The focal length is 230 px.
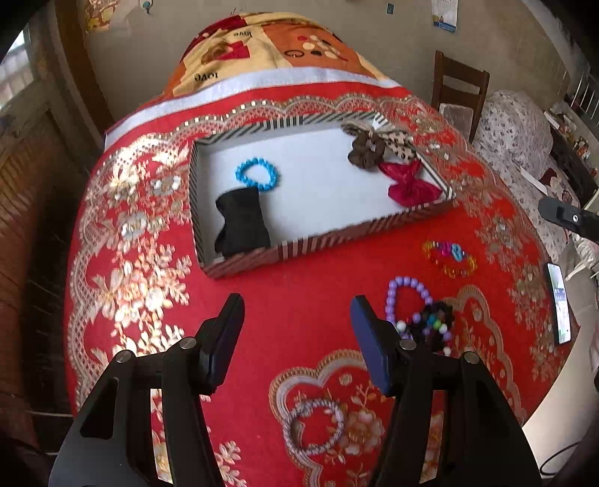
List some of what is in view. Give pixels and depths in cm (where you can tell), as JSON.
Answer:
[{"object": "phone", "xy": [558, 300]}, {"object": "leopard bow", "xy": [397, 139], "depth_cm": 29.7}, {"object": "multicolour bracelet", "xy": [449, 257]}, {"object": "purple bead bracelet", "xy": [408, 296]}, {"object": "grey ring", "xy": [313, 427]}, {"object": "brown scrunchie", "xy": [366, 150], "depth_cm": 31.1}]

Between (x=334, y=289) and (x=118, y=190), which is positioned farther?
(x=118, y=190)

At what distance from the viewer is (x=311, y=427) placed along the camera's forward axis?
16.3cm

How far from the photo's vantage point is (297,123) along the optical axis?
0.347 meters

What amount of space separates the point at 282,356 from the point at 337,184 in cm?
22.5

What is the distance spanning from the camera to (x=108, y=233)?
26.7 cm

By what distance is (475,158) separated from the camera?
36.9 centimetres

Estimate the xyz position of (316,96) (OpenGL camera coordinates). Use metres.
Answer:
(0.039, 0.298, -0.390)

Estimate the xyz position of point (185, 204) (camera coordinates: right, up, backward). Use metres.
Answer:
(-0.154, 0.057, -0.290)

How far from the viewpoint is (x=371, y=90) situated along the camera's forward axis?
41.7 centimetres

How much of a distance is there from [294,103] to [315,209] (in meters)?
0.244

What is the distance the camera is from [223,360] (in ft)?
0.262

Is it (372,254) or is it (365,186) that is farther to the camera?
(365,186)

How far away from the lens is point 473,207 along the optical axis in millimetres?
296

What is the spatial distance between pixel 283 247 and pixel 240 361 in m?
0.118

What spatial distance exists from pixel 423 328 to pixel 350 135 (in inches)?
12.89

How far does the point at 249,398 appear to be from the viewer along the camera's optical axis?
6.96 inches
